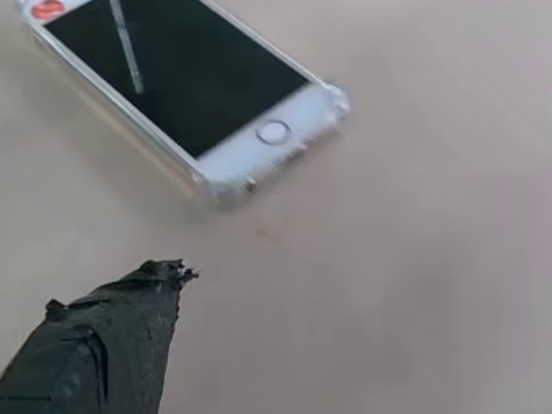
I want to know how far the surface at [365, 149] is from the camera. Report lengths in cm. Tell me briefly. The camera is separated from the surface at [365, 149] by 20.0 cm.
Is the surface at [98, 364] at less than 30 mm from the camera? Nope
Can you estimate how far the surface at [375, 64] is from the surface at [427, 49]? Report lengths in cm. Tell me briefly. The surface at [375, 64] lies at a distance from the surface at [427, 49] of about 1.9 cm.
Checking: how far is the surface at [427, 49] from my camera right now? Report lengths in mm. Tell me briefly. From the viewpoint of this photo, the surface at [427, 49] is 219 mm away.
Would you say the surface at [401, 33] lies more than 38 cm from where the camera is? Nope
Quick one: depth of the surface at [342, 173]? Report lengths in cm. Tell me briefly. The surface at [342, 173] sits 19.7 cm from the camera.
